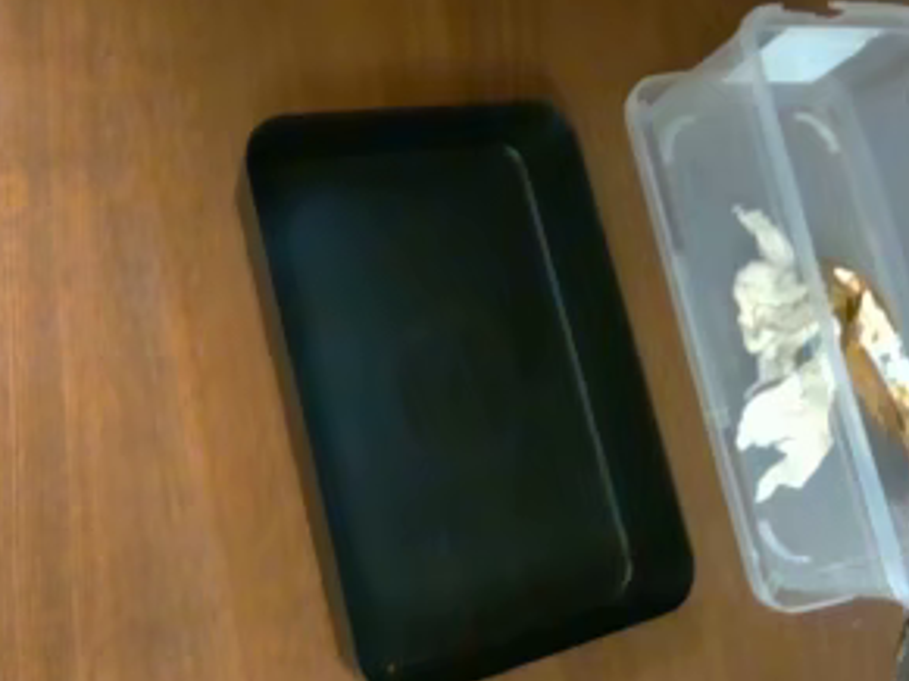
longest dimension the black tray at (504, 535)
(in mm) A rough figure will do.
283 mm.
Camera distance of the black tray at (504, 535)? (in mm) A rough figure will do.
516 mm.
